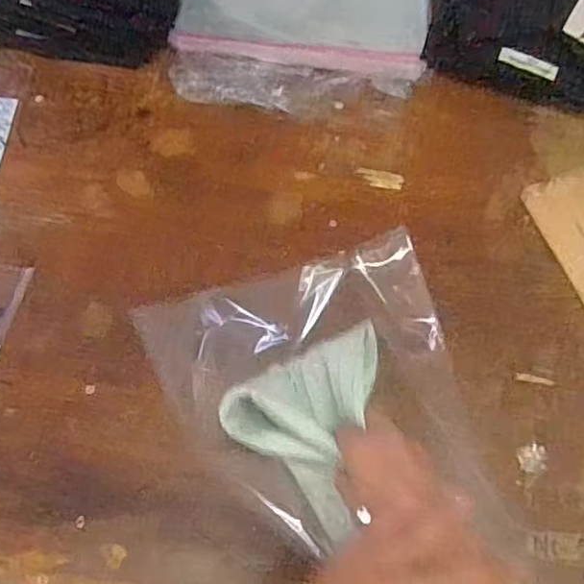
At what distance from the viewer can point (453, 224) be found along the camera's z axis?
734 millimetres

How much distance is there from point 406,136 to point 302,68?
14.6 cm

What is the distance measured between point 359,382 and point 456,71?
44.1cm

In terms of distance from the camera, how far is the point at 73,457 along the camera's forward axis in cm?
60.8

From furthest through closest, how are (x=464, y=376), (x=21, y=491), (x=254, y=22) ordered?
(x=254, y=22) > (x=464, y=376) > (x=21, y=491)

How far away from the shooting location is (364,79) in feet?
2.498

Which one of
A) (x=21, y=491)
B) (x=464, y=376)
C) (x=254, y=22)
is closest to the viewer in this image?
(x=21, y=491)

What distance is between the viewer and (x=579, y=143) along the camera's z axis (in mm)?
768

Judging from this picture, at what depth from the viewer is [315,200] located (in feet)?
2.406

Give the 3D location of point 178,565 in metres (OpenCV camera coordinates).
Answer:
(-0.107, 0.254, 0.576)

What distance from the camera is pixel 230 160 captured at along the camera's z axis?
2.420 feet

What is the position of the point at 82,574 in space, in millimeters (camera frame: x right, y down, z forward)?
(-196, 264, 569)

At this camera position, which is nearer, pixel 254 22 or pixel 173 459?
pixel 173 459

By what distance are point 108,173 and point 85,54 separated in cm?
15.5

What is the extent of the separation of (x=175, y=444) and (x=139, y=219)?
10.06 inches

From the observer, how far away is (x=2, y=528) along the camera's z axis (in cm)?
57.6

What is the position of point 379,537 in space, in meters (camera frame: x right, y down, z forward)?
(0.055, 0.156, 0.402)

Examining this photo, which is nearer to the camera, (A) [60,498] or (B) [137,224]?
(A) [60,498]

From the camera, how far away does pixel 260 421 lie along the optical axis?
52.8cm

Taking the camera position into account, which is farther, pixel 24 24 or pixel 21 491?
pixel 24 24

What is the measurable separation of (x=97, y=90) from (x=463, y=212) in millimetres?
452

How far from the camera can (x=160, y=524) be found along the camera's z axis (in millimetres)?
586

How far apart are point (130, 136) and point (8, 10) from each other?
18.8cm
